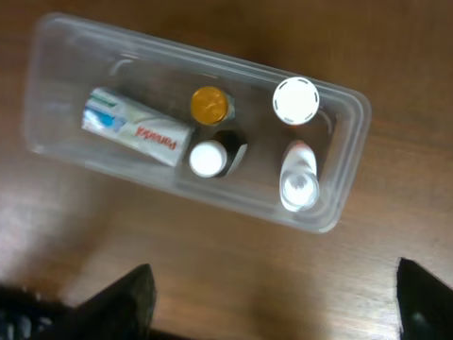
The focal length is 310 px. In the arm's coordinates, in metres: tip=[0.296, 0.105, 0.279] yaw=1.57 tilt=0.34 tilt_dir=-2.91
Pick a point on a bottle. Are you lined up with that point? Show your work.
Bottle: at (298, 185)
Where the gripper would land: (279, 193)
Error right in the image ≈ 0.015 m
Error up in the image ≈ 0.007 m
Image right, in the arm's axes = (cos(yaw), sin(yaw)) = (cos(1.57), sin(1.57)) = (0.001, 1.000)
Image up, in the arm's axes = (-sin(yaw), cos(yaw)) = (-1.000, 0.001)
Move = error right × image right + error up × image up = 0.015 × (0.001, 1.000) + 0.007 × (-1.000, 0.001) = (-0.007, 0.015) m
New position = tip + move = (0.296, 0.105) + (-0.007, 0.015) = (0.289, 0.120) m
Distance to move = √((-0.007)² + 0.015²) = 0.017 m
Lined up (within 0.02 m)? 0.017 < 0.02, so yes
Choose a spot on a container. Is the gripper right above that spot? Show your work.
Container: at (91, 56)
Where the gripper would land: (279, 193)
Error right in the image ≈ -0.245 m
Error up in the image ≈ 0.147 m
Image right, in the arm's axes = (cos(yaw), sin(yaw)) = (cos(1.57), sin(1.57)) = (0.001, 1.000)
Image up, in the arm's axes = (-sin(yaw), cos(yaw)) = (-1.000, 0.001)
Move = error right × image right + error up × image up = -0.245 × (0.001, 1.000) + 0.147 × (-1.000, 0.001) = (-0.147, -0.245) m
New position = tip + move = (0.296, 0.105) + (-0.147, -0.245) = (0.149, -0.140) m
Distance to move = √((-0.147)² + (-0.245)²) = 0.286 m
Lined up (within 0.02 m)? 0.286 ≥ 0.02, so no
